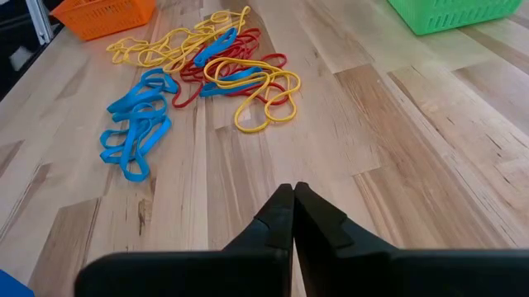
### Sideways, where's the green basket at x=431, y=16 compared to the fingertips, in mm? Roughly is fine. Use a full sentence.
In the left-right direction, the green basket is displaced from the claw by 142 mm right.

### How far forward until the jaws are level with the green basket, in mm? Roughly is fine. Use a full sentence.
Along the gripper's pointing direction, the green basket lies ahead of the fingertips by 185 mm.

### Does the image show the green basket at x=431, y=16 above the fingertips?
Yes.

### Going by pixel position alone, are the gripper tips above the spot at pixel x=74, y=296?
Yes.

